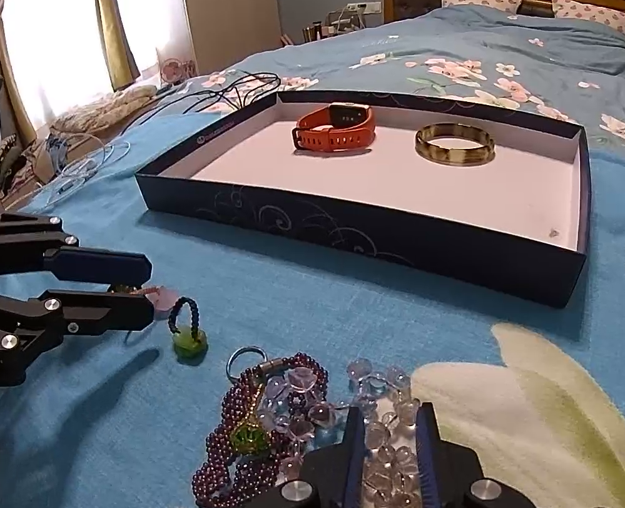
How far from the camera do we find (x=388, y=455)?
11.0 cm

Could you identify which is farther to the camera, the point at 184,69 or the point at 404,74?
the point at 184,69

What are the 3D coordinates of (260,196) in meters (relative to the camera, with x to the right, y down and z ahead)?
(-0.029, -0.032, 0.209)

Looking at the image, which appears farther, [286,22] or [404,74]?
[286,22]

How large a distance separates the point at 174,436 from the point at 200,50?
2.68 m

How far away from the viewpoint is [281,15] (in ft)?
8.64

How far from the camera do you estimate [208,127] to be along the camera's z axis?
1.073 ft

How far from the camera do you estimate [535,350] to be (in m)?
0.13

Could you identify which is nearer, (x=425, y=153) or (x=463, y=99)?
(x=425, y=153)

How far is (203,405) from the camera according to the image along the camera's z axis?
14.3cm

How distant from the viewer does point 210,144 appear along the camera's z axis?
33.2cm

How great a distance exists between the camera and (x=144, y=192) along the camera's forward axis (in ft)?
0.91

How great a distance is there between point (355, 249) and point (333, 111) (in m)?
0.19

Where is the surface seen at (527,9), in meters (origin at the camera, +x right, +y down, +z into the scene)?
(1.003, -1.366, 1.495)

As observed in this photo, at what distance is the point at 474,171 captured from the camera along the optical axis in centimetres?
24.8

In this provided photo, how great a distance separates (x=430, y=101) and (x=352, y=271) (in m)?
0.20

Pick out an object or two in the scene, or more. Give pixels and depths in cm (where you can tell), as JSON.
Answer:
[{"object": "clear bead bracelet", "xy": [388, 476]}, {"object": "bangle", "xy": [454, 144]}, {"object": "watch", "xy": [336, 127]}, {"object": "tray", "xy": [322, 229], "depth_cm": 19.9}]

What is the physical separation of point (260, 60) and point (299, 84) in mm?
419
